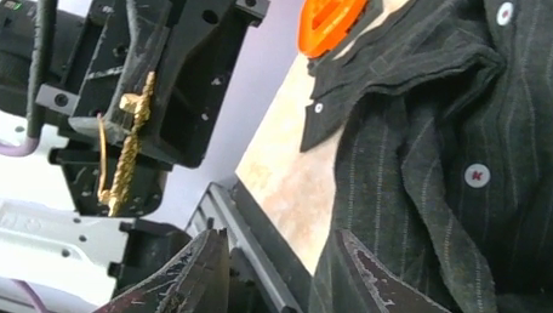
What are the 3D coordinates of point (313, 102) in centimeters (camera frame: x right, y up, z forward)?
(4.5, 6.5, 63.5)

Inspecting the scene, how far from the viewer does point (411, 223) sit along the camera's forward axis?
21.7 cm

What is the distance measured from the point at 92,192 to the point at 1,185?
2.63 inches

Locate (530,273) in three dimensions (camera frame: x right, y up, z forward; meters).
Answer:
(0.125, -0.058, 0.253)

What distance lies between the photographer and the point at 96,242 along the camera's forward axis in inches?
18.15

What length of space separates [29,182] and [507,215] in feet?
1.003

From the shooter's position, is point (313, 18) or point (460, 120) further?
point (313, 18)

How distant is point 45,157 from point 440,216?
0.872 feet

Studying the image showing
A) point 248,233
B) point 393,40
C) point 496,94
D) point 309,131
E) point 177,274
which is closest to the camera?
point 177,274

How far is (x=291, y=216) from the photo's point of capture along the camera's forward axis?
0.564 metres

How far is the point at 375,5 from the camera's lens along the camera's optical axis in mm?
587

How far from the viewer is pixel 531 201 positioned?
0.786 feet

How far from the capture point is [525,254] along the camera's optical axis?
251mm

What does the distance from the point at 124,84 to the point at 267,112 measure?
23.11 inches

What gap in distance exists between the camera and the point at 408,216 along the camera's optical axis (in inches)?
8.51

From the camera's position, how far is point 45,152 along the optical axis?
0.351m

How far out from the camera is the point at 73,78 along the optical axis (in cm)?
24.6

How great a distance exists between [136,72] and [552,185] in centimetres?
18.6

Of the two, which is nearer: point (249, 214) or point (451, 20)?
point (451, 20)

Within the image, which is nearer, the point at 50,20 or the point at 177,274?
the point at 177,274

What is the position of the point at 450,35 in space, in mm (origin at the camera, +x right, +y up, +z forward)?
(96, 66, 286)

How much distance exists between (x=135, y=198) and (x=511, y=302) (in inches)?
9.73

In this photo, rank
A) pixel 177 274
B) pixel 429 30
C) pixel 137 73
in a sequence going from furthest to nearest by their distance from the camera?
pixel 429 30
pixel 137 73
pixel 177 274
